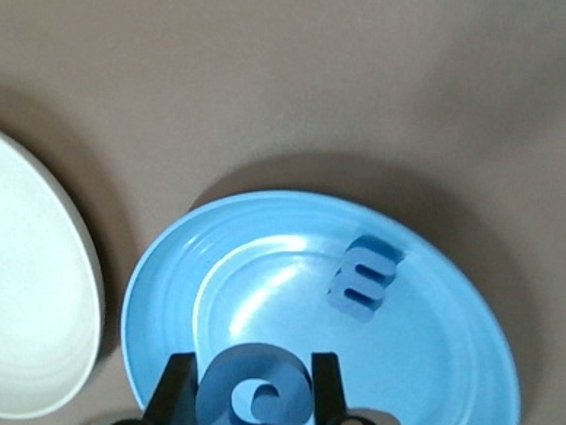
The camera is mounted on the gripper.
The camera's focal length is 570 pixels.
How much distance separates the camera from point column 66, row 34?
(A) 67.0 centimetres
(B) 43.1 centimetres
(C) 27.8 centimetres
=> (C)
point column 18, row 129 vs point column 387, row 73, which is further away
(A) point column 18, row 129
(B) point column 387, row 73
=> (A)
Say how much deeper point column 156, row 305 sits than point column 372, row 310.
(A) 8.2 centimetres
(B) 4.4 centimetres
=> (B)
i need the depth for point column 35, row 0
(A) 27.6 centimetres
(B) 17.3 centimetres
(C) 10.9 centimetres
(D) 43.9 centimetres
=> (A)
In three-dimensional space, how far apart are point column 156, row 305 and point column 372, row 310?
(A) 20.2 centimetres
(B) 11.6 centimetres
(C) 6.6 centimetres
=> (B)
